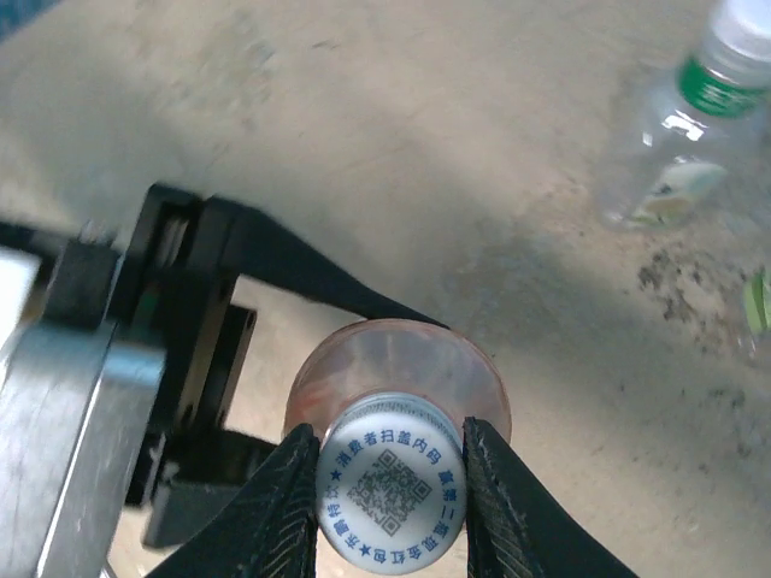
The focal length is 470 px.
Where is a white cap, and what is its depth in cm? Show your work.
Location: (392, 472)
Opposite edges: (317, 483), (465, 483)
Size in the image = 465 − 317 = 148 px
True size ≈ 2.6 cm
Depth = focal length × true size ÷ size in the image = 470 × 2.6 ÷ 148 = 8.3 cm
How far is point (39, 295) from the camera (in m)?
0.08
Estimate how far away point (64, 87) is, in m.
0.44
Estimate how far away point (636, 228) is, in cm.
32.0
